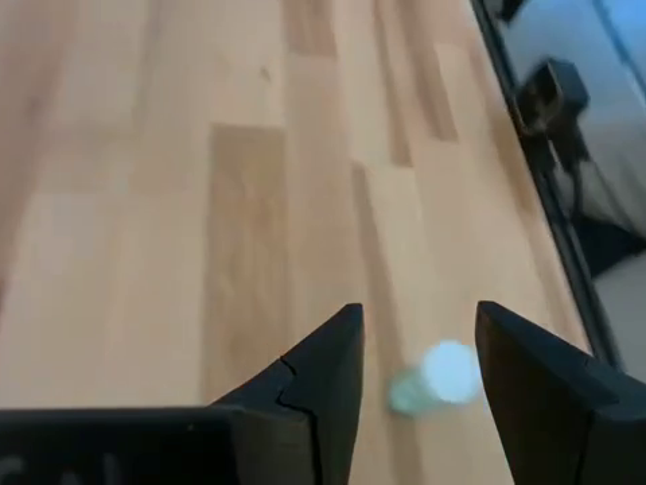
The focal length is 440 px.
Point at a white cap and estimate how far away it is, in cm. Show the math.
Pixel: (448, 365)
Endpoints: (437, 346), (468, 402)
Apparent size = √((468 − 437)² + (402 − 346)²) = 64 px
Physical size ≈ 2.5 cm
Distance from the camera = focal length × physical size / apparent size = 440 × 2.5 / 64 = 17.2 cm
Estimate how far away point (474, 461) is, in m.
0.223
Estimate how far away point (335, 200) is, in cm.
27.8
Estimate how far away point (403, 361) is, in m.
0.238
